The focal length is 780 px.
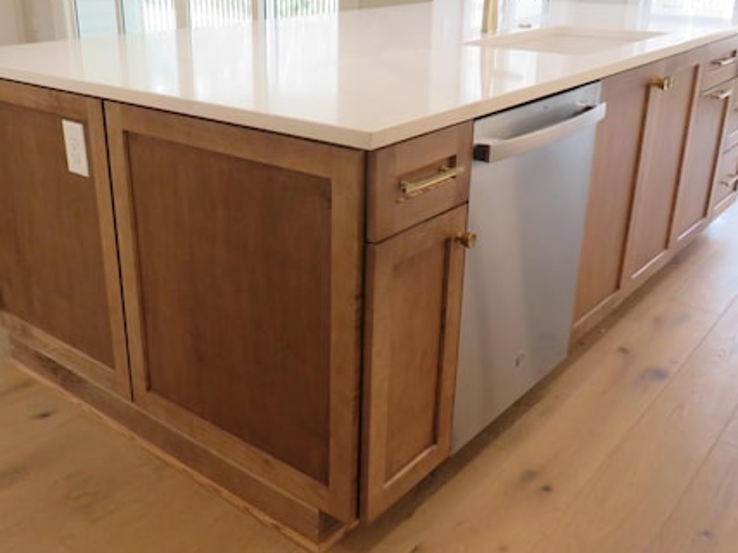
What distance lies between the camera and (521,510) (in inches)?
67.7

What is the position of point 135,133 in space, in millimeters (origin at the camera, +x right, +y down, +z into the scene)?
(-460, -281, 1514)

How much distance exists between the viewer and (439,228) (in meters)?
1.43

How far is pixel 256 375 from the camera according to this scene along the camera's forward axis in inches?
60.1

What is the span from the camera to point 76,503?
167 centimetres

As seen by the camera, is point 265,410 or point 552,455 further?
point 552,455

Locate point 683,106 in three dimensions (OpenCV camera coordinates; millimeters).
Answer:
(981, -534, 2515)

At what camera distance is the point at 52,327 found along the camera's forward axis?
1994 millimetres

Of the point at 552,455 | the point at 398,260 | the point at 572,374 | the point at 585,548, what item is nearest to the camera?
the point at 398,260

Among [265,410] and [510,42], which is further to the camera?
[510,42]

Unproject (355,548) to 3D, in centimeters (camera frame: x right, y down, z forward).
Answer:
(-3, 55, 159)

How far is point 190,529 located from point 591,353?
4.35ft

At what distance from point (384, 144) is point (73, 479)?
1105 millimetres

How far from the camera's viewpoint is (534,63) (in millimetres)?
1823

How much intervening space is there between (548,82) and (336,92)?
48 cm

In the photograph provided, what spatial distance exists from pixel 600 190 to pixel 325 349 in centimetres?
106

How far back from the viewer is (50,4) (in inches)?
265

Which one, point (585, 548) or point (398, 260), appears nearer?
point (398, 260)

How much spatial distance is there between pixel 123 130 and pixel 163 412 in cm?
64

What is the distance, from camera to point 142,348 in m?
1.74

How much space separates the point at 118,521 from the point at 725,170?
2.60 m

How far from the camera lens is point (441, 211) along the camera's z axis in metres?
1.43

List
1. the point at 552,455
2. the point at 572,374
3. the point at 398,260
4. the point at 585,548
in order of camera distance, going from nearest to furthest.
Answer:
the point at 398,260 → the point at 585,548 → the point at 552,455 → the point at 572,374
